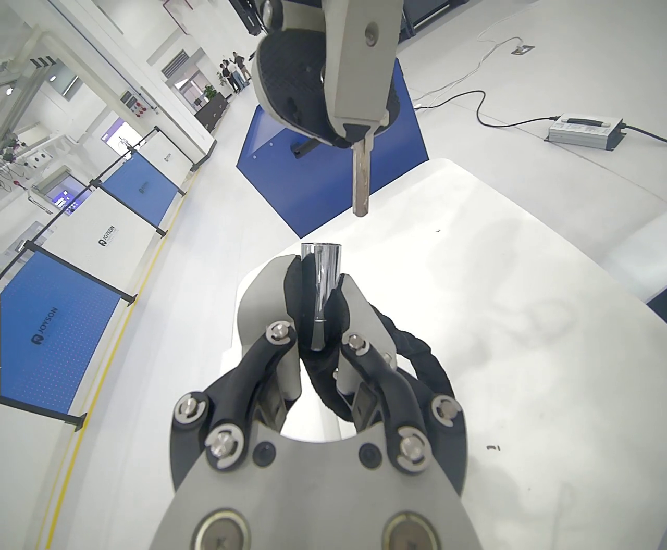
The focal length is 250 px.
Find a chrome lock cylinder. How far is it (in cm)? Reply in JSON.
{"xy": [321, 271], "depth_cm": 11.2}
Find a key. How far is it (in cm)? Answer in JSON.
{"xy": [361, 177], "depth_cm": 10.5}
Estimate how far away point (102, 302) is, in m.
2.751
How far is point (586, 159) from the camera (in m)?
0.977
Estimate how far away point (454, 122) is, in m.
1.647
